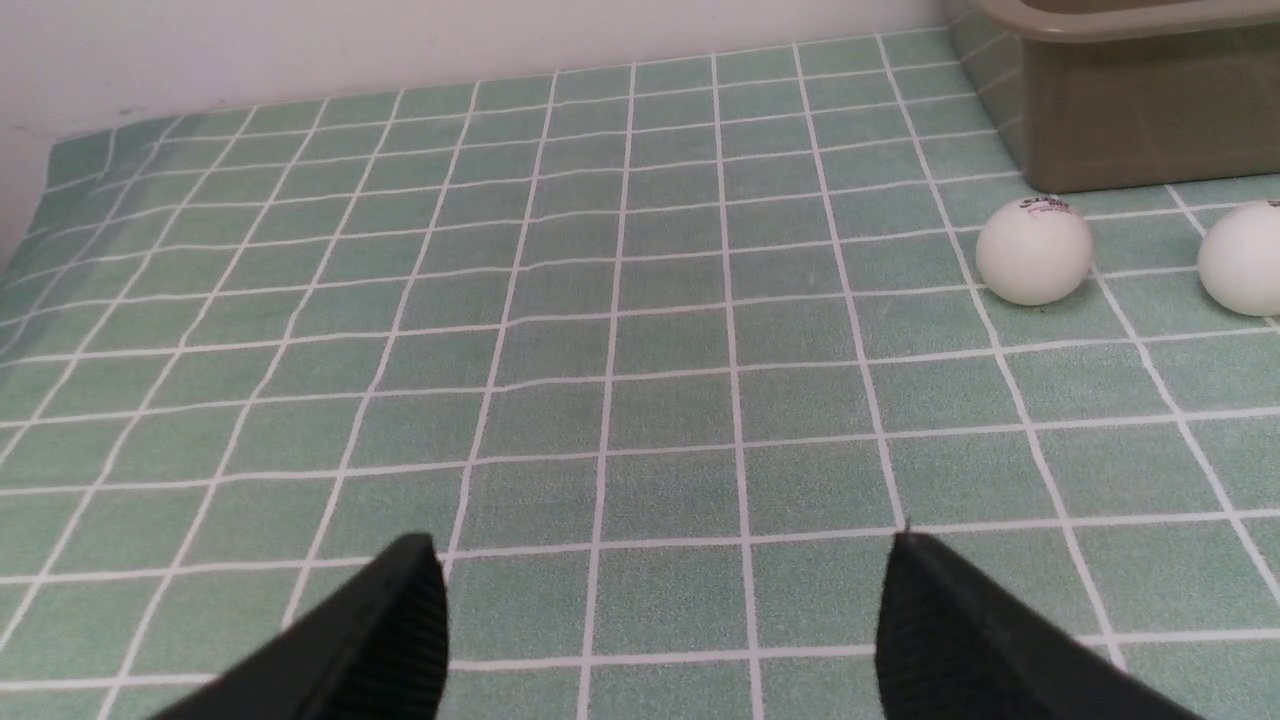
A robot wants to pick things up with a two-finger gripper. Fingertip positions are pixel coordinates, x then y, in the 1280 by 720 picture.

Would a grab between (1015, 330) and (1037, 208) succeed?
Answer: No

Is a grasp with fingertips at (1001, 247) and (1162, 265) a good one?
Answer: No

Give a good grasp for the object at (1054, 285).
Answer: [[948, 260], [1106, 304]]

